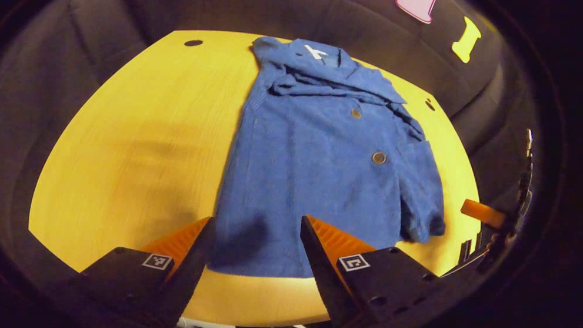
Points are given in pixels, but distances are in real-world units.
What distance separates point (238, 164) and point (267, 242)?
0.111 metres

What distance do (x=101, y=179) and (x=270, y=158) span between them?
0.241 meters

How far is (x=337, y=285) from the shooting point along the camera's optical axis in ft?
0.230

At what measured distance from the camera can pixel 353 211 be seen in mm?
236

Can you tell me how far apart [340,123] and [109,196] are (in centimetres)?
37.6

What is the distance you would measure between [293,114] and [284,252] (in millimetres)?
231

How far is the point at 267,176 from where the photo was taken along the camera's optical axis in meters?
0.230

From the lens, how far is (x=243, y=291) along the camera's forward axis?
153 mm

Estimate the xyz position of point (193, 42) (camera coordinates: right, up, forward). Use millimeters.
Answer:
(-258, 392, 372)

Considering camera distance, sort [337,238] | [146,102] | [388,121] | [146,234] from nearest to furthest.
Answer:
[337,238]
[146,234]
[146,102]
[388,121]

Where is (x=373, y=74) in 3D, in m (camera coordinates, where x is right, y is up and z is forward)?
(0.242, 0.272, 0.434)

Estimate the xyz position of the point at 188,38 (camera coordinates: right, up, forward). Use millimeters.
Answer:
(-291, 435, 384)

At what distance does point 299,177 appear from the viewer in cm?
24.2

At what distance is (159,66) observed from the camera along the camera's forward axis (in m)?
0.287

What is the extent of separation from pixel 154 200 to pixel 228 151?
0.387 ft

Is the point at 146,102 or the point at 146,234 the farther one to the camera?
the point at 146,102

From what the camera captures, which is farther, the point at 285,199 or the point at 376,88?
the point at 376,88

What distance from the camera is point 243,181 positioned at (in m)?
0.215

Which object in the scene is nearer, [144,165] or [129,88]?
[144,165]

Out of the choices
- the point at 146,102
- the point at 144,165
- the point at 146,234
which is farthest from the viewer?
the point at 146,102

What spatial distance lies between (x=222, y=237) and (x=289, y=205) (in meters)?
0.087

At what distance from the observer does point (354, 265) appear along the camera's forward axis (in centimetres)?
7.6

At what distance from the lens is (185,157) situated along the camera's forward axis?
209 mm
